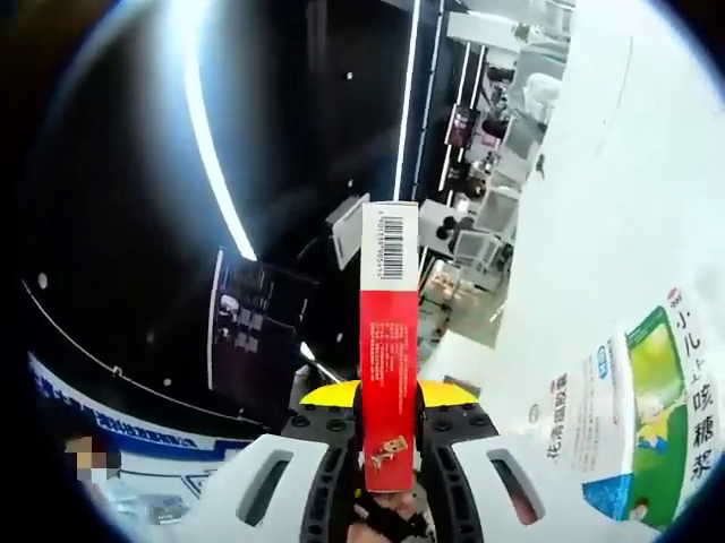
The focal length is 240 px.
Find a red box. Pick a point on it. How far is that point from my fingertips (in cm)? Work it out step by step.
Where the fingertips would meet: at (408, 374), depth ≈ 12.8 cm
Red box: at (389, 248), depth ≈ 10.8 cm
Forward = object depth − fingertip depth = 10.8 − 12.8 = -2.0 cm
Right of the fingertips ≈ -1.1 cm
Down from the fingertips ≈ -6.8 cm
Total distance = √(forward² + right² + down²) = √((-2.0)² + (-1.1)² + (-6.8)²) = 7.2 cm
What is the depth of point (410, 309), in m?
0.105
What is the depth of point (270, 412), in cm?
74.6
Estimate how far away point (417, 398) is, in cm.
9.5
